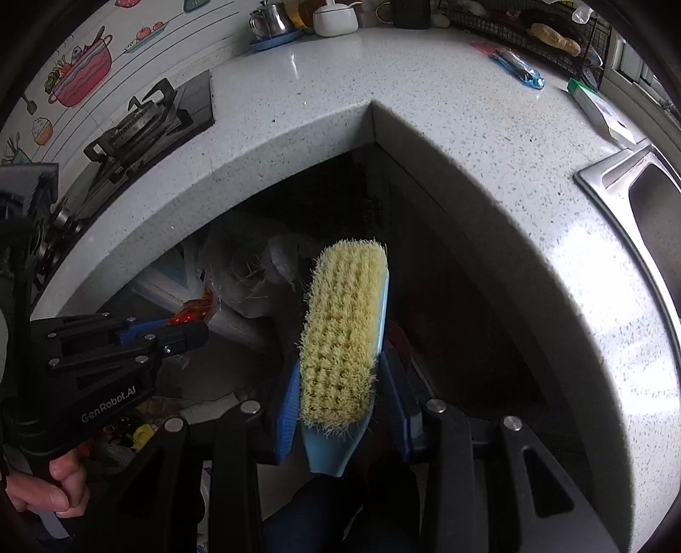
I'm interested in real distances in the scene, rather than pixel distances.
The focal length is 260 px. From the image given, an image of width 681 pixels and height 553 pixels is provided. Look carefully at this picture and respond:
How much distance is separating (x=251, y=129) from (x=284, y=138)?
40 mm

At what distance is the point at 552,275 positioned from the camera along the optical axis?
3.85 inches

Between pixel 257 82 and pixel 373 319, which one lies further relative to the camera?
pixel 257 82

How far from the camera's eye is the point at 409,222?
0.929 ft

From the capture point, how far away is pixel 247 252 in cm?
45.0

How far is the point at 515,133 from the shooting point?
140 mm

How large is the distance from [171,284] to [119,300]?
9.7 centimetres

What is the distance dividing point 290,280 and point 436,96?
322mm

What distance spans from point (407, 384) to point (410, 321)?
0.49m

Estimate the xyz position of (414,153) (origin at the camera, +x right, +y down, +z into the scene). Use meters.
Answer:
(0.053, -0.100, 0.165)

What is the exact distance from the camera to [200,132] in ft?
0.69

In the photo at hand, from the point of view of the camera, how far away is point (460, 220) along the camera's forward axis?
0.16m

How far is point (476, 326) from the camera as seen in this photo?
25.1 centimetres

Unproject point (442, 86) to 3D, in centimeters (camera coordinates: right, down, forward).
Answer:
(9.6, -19.5, 17.7)

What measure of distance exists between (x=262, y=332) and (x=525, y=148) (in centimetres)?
68.6

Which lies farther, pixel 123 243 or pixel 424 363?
pixel 424 363

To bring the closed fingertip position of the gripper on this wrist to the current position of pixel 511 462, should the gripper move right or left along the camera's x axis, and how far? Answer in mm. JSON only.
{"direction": "right", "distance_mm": 43}

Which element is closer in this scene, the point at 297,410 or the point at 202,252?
the point at 297,410

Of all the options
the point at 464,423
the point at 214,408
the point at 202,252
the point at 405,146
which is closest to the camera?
the point at 464,423

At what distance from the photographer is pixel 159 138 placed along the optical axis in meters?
0.23

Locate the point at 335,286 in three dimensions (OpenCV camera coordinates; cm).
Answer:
(-0.3, -0.2, 11.5)

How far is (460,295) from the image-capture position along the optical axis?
0.26 m

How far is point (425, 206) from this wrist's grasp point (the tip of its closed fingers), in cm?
14.4

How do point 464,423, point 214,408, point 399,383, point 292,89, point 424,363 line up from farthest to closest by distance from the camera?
point 214,408
point 424,363
point 292,89
point 399,383
point 464,423

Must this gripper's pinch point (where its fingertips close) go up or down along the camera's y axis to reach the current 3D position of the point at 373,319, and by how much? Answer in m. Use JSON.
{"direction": "up", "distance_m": 0.024}

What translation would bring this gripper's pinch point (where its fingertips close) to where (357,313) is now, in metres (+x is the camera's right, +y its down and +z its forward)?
(0.005, -0.026, -0.020)

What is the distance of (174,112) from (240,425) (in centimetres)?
42.5
